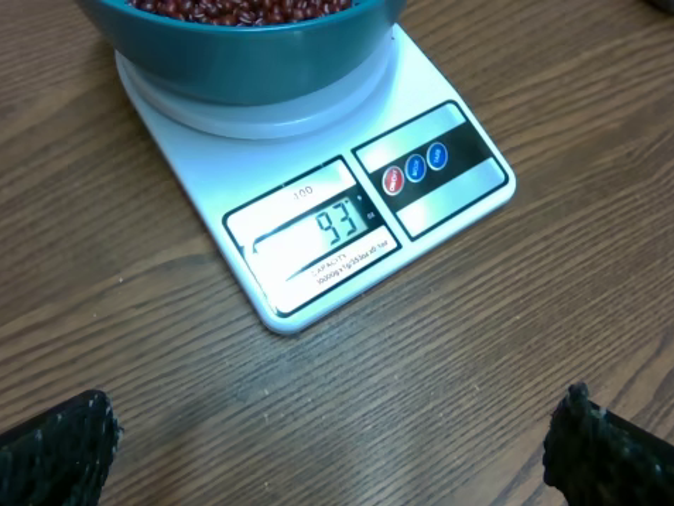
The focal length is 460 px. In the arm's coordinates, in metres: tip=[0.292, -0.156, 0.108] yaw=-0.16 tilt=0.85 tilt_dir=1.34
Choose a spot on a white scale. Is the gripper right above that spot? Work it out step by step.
White scale: pixel (334, 178)
Going straight down, the gripper lands at: (314, 433)
Gap right in the picture: about 0.005 m
Gap up in the picture: about 0.116 m
Picture right, in the arm's axes = (cos(yaw), sin(yaw)) = (cos(-0.16), sin(-0.16)) = (0.987, -0.159)
Picture up, in the arm's axes = (-sin(yaw), cos(yaw)) = (0.159, 0.987)
Move = gap right * picture right + gap up * picture up = 0.005 * (0.987, -0.159) + 0.116 * (0.159, 0.987) = (0.023, 0.114) m
New position = tip + move = (0.292, -0.156) + (0.023, 0.114) = (0.315, -0.042) m
Distance to move = sqrt(0.023^2 + 0.114^2) = 0.116 m
Lined up (within 0.02 m)? 0.116 >= 0.02, so no
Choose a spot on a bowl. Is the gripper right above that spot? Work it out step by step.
Bowl: pixel (246, 65)
Going straight down, the gripper lands at: (314, 433)
Gap right in the picture: about -0.032 m
Gap up in the picture: about 0.121 m
Picture right, in the arm's axes = (cos(yaw), sin(yaw)) = (cos(-0.16), sin(-0.16)) = (0.987, -0.159)
Picture up, in the arm's axes = (-sin(yaw), cos(yaw)) = (0.159, 0.987)
Move = gap right * picture right + gap up * picture up = -0.032 * (0.987, -0.159) + 0.121 * (0.159, 0.987) = (-0.012, 0.125) m
New position = tip + move = (0.292, -0.156) + (-0.012, 0.125) = (0.280, -0.031) m
Distance to move = sqrt((-0.012)^2 + 0.125^2) = 0.126 m
Lined up (within 0.02 m)? 0.126 >= 0.02, so no
